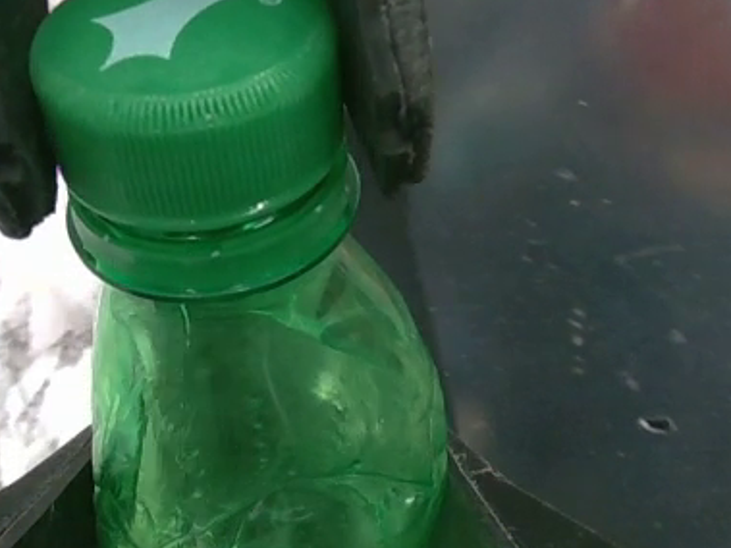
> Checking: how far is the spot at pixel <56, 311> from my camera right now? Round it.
Around 14 in.
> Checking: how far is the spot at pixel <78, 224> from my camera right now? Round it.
Around 3 in.
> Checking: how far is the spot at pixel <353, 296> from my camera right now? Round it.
Around 4 in.
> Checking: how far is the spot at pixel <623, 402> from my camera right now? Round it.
Around 18 in.
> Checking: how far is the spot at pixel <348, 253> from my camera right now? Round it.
Around 4 in.
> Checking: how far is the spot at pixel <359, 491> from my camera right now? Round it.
Around 4 in.
